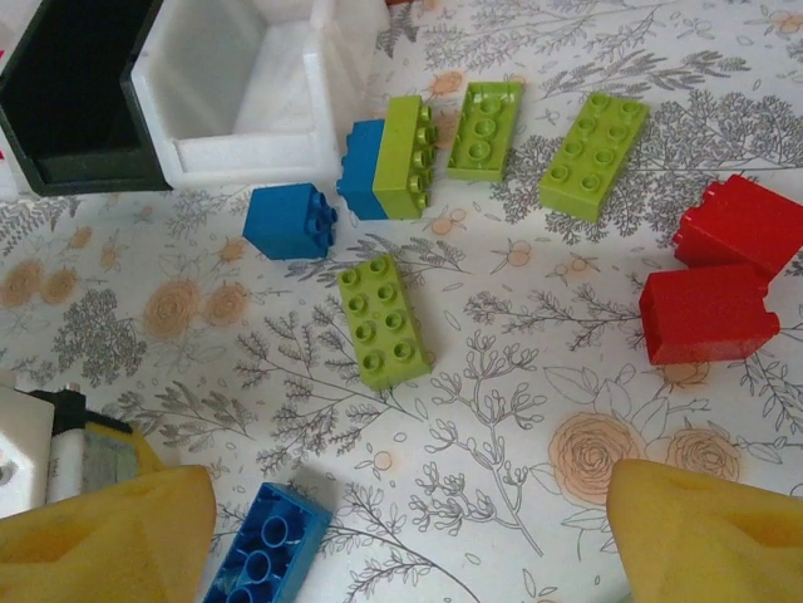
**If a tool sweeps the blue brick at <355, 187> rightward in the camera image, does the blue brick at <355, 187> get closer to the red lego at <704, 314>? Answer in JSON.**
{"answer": "yes"}

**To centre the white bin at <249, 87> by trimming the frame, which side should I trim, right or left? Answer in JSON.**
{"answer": "right"}

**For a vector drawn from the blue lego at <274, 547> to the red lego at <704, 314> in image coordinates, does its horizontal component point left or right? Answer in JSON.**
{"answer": "right"}

